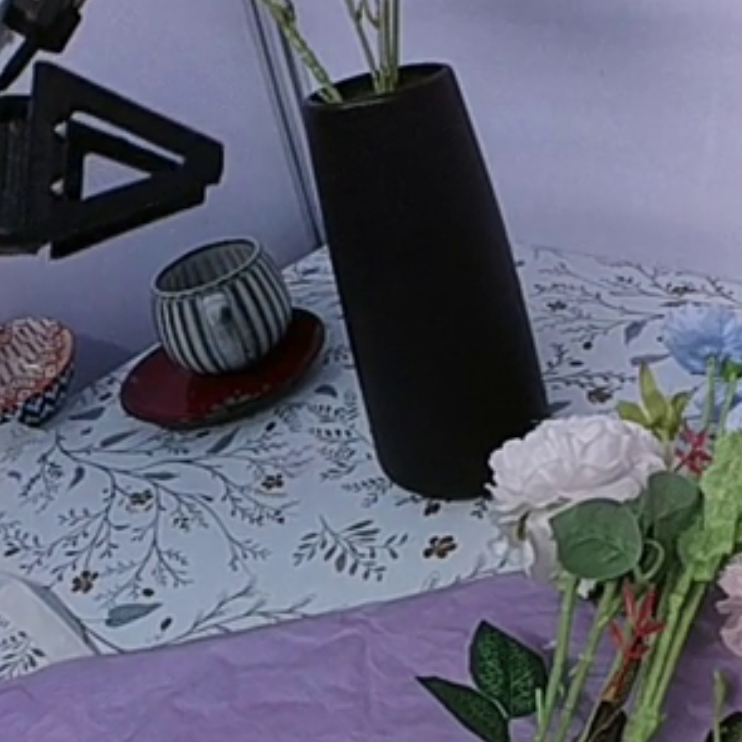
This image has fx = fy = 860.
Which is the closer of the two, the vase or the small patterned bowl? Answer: vase
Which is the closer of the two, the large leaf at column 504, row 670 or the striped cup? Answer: large leaf
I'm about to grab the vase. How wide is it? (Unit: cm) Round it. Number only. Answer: 8
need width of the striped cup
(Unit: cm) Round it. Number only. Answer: 9
